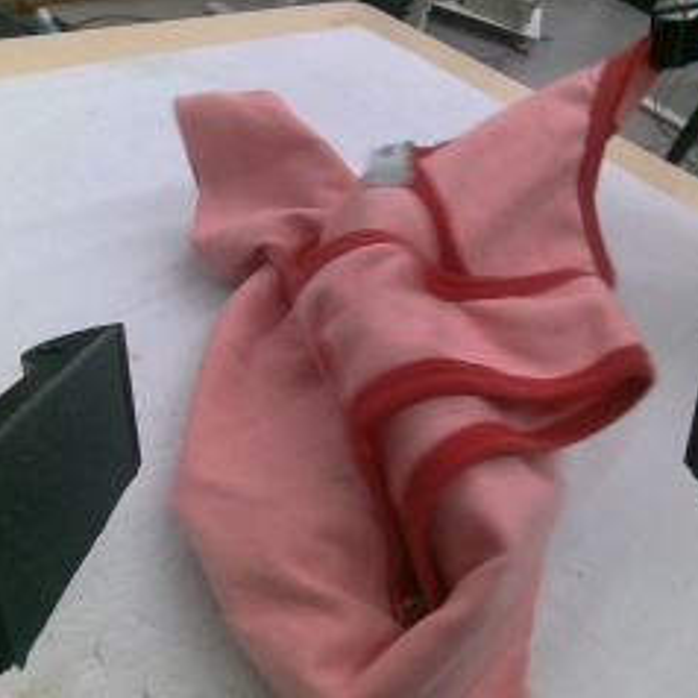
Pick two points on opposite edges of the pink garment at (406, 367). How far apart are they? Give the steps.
Physical span ≈ 15.1 cm
Edges: (202, 365), (648, 371)
Apparent span = √((648 - 202)² + (371 - 365)²) = 446 px
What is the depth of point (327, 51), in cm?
49.8
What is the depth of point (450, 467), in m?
0.173
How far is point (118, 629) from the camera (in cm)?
17.1
